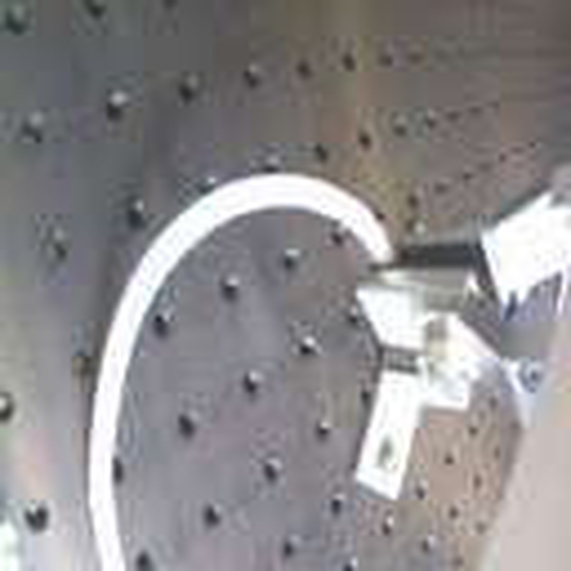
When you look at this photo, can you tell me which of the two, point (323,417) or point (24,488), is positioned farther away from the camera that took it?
point (323,417)

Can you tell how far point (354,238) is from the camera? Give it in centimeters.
18.2 centimeters

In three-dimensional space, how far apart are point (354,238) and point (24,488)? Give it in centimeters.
13.3 centimeters

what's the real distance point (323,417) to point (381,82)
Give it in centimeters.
11.0 centimeters

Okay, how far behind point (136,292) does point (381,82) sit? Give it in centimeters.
7.6 centimeters

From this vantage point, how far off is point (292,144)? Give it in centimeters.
16.5 centimeters

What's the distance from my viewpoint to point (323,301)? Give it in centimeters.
17.1 centimeters

